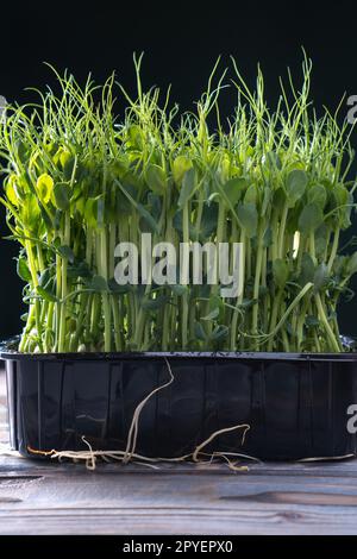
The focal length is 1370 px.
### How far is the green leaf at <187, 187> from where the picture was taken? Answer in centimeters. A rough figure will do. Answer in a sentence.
The green leaf at <187, 187> sits 64 centimeters from the camera.

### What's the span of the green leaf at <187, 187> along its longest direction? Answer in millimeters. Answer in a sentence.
In the real world, the longest dimension of the green leaf at <187, 187> is about 20 millimeters.

